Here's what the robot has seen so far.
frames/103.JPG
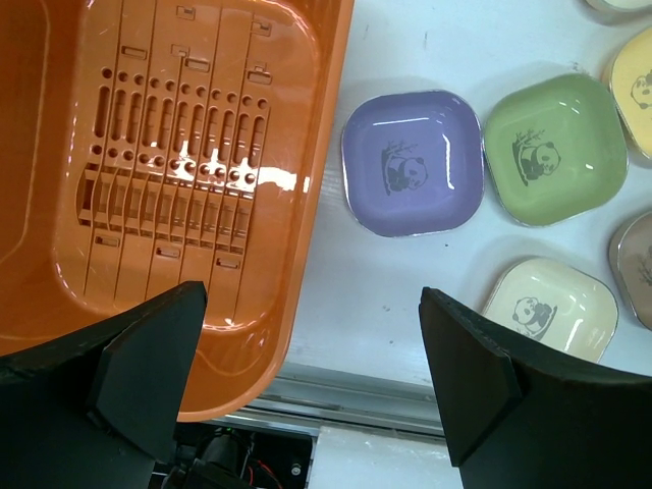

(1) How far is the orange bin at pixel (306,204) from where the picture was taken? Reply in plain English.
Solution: Along the camera's viewing axis, the orange bin at pixel (306,204) is 0.277 m out.
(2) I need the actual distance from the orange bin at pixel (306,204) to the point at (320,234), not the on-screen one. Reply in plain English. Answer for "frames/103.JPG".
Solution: The point at (320,234) lies at a distance from the orange bin at pixel (306,204) of about 0.168 m.
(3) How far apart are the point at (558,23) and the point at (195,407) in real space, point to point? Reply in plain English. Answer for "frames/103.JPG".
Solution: The vector from the point at (558,23) to the point at (195,407) has a length of 0.520 m.
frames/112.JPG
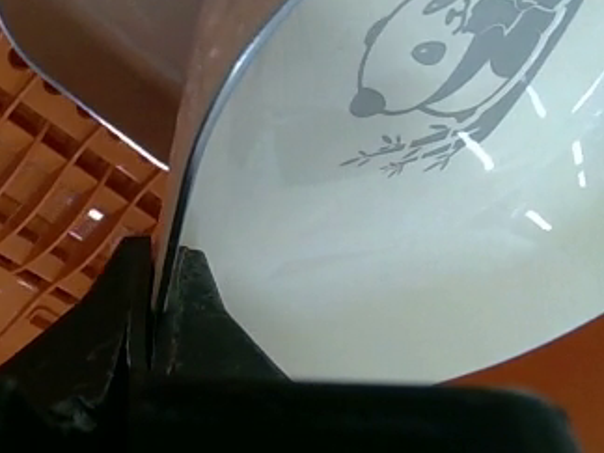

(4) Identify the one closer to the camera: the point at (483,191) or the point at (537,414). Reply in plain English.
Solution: Comparing the point at (483,191) with the point at (537,414), the nearer to the camera is the point at (537,414).
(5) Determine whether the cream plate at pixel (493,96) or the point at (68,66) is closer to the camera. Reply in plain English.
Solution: The nearer to the camera, of the cream plate at pixel (493,96) and the point at (68,66), is the cream plate at pixel (493,96).
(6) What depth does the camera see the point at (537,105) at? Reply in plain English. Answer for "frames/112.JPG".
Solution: The point at (537,105) is at a depth of 0.182 m.
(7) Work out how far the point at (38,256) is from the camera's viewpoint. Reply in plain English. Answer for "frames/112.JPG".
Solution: The camera is separated from the point at (38,256) by 0.293 m.
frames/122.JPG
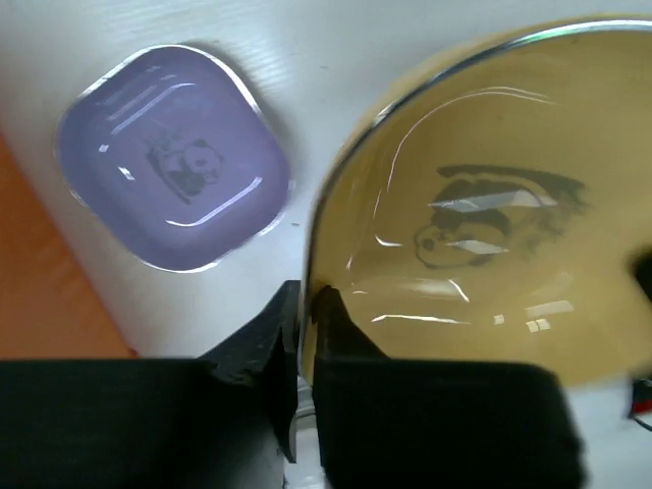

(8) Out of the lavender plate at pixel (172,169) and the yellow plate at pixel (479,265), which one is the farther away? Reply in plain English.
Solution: Of the lavender plate at pixel (172,169) and the yellow plate at pixel (479,265), the more distant from the viewpoint is the lavender plate.
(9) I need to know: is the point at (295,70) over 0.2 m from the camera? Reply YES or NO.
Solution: YES
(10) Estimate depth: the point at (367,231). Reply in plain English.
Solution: The image puts the point at (367,231) at a depth of 0.165 m.
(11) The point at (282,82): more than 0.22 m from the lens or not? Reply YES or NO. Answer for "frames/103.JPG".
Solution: YES
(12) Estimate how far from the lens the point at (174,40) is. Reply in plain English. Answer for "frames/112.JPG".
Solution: The point at (174,40) has a depth from the camera of 0.256 m.
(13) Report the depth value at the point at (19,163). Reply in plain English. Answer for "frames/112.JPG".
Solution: Along the camera's viewing axis, the point at (19,163) is 0.269 m out.
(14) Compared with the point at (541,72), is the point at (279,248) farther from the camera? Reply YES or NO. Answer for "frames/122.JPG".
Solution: YES
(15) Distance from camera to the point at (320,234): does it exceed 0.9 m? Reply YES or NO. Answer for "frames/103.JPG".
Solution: NO
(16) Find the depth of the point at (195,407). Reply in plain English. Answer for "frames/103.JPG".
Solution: The camera sees the point at (195,407) at a depth of 0.293 m.
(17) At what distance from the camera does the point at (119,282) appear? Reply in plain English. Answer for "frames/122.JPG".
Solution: The point at (119,282) sits 0.351 m from the camera.
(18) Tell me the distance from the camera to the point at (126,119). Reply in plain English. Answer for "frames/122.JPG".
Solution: The camera sees the point at (126,119) at a depth of 0.294 m.
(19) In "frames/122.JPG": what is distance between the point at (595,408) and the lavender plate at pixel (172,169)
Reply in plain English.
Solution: The actual distance between the point at (595,408) and the lavender plate at pixel (172,169) is close to 0.528 m.
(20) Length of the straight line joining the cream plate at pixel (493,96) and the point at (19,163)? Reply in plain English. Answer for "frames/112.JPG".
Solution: Between the cream plate at pixel (493,96) and the point at (19,163), the distance is 0.178 m.
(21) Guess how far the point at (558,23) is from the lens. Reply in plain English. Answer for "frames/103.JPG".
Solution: The distance between the lens and the point at (558,23) is 0.429 m.
